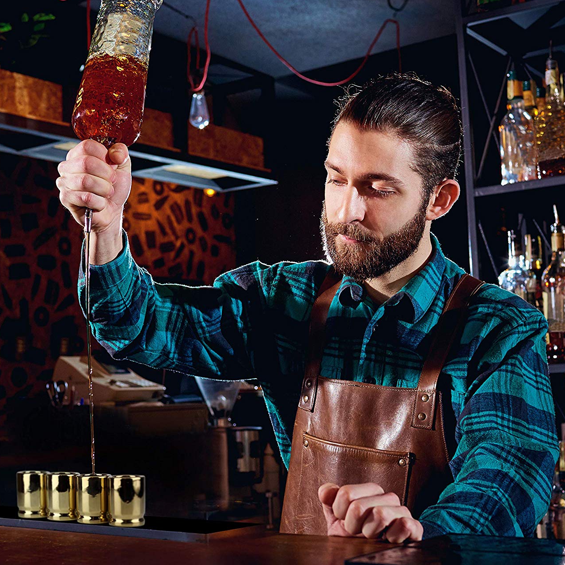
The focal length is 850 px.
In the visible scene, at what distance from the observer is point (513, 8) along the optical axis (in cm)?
233

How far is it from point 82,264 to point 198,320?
271 millimetres

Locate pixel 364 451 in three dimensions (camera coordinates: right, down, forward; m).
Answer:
(0.14, 0.29, 1.43)

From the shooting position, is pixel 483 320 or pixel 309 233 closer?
pixel 483 320

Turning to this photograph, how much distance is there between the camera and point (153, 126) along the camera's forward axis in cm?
411

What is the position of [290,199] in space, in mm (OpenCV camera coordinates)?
(58, -637, 6531)

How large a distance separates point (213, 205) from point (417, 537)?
595 centimetres

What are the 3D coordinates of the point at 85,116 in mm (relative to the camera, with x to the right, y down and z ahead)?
(-255, -215, 1092)

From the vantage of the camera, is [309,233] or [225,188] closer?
[225,188]

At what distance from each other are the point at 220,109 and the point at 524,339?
481cm

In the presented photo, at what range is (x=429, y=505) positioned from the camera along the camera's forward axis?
1.40 m

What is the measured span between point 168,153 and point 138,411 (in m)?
1.18

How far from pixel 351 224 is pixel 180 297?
35cm

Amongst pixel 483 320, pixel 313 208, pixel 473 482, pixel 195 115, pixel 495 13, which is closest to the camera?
pixel 473 482

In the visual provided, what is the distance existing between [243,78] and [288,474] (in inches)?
179

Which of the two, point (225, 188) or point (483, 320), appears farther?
point (225, 188)

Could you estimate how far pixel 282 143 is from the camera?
21.1 ft

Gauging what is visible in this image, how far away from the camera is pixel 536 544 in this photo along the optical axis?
808mm

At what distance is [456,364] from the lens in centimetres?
141

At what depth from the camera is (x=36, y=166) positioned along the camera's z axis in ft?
17.9

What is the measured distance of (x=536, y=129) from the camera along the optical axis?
238 centimetres

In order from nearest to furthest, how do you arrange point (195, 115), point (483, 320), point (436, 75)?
point (483, 320)
point (195, 115)
point (436, 75)

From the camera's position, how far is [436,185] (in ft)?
5.34
